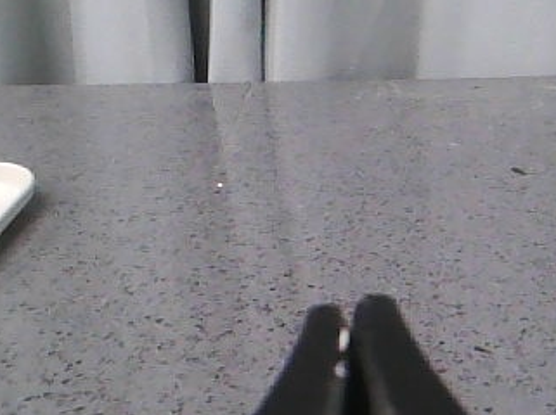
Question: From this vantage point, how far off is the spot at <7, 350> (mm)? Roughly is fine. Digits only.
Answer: 329

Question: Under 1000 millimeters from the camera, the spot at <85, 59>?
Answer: yep

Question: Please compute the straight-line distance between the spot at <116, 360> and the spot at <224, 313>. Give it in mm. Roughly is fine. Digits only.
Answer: 46

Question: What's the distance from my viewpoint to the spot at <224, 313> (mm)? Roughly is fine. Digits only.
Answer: 343

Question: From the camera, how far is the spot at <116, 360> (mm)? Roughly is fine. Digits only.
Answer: 319

